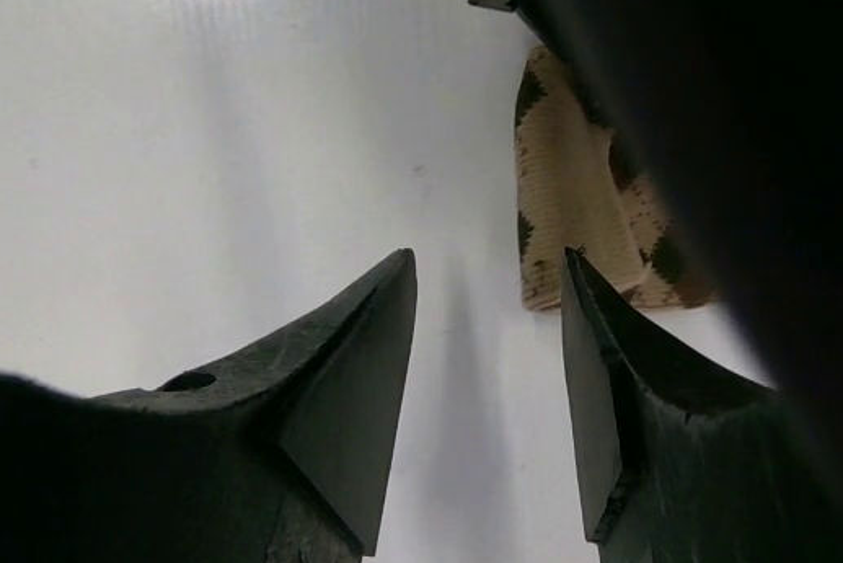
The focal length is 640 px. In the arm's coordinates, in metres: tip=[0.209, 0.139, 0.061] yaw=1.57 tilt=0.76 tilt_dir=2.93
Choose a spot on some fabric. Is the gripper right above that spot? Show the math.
Fabric: pixel (587, 199)
Spot straight below the gripper: (460, 223)
Offset right in the picture ≈ 0.031 m
Offset up in the picture ≈ 0.011 m
Picture right, in the arm's axes = (cos(yaw), sin(yaw)) = (cos(1.57), sin(1.57)) = (0.001, 1.000)
Picture up, in the arm's axes = (-sin(yaw), cos(yaw)) = (-1.000, 0.001)
Move = offset right * picture right + offset up * picture up = 0.031 * (0.001, 1.000) + 0.011 * (-1.000, 0.001) = (-0.011, 0.031) m
Goal = tip + move = (0.209, 0.139) + (-0.011, 0.031) = (0.198, 0.170) m
Length of the move = sqrt((-0.011)^2 + 0.031^2) = 0.033 m
Lined up (within 0.02 m)? 0.033 >= 0.02, so no
